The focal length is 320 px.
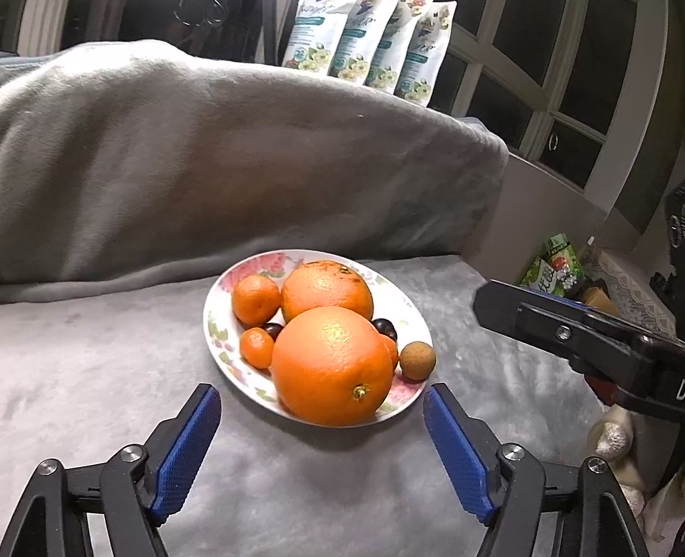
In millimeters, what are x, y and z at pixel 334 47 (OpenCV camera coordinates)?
(-5, -319, 358)

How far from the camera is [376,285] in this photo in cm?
30.1

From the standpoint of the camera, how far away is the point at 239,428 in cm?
17.7

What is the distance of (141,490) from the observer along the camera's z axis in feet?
0.181

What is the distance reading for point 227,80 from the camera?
197mm

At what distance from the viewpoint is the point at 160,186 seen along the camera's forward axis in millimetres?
214

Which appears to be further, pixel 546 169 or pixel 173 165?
pixel 546 169

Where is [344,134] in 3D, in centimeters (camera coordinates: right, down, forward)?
(0.3, -13.3, 27.5)

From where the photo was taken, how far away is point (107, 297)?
0.223 metres

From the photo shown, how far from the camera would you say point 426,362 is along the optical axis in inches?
8.06

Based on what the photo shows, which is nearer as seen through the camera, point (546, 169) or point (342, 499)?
point (342, 499)

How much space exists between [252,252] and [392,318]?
0.150 m

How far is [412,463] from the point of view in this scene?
0.609 ft

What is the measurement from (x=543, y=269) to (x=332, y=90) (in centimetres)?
65.2

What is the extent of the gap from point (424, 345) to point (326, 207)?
0.576ft

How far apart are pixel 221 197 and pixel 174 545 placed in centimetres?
25.5

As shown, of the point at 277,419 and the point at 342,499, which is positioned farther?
the point at 277,419

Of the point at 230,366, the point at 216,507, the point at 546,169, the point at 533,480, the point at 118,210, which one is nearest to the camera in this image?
the point at 533,480

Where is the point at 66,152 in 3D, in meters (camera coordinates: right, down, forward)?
(-0.199, -0.099, 0.156)

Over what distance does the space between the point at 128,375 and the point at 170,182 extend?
0.148m

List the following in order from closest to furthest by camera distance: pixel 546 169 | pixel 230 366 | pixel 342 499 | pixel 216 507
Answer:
pixel 216 507, pixel 342 499, pixel 230 366, pixel 546 169

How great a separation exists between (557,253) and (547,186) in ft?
0.636

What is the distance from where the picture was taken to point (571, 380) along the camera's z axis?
0.286 meters
